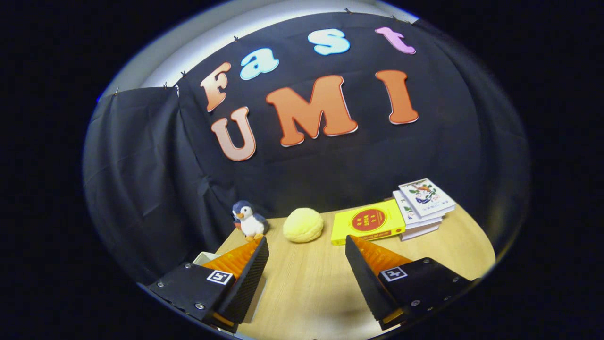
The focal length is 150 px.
Tell me the distance from the viewpoint to the plush penguin. -> 650 mm
Straight-line distance, the round yellow cushion at (303, 225) to the plush penguin at (252, 223)? -> 262 mm
Does the round yellow cushion measure wider than 100 mm across? -> yes
